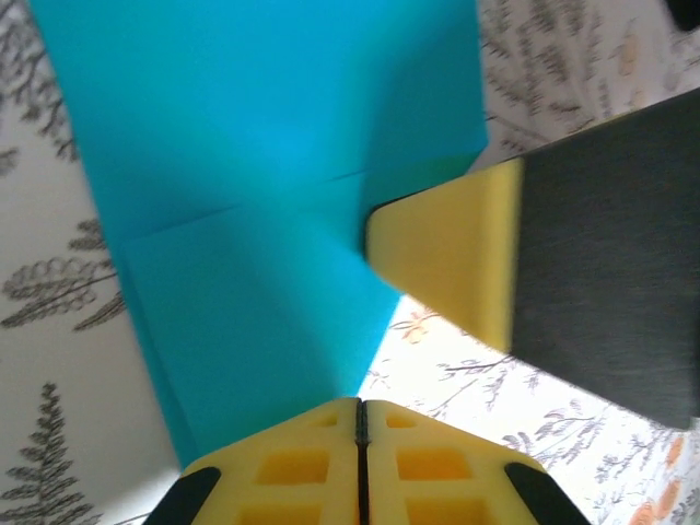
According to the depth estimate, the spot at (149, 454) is 8.8 cm from the camera.
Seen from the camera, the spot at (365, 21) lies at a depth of 9.6 cm.
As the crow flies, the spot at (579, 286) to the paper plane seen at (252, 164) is 6.6 cm.
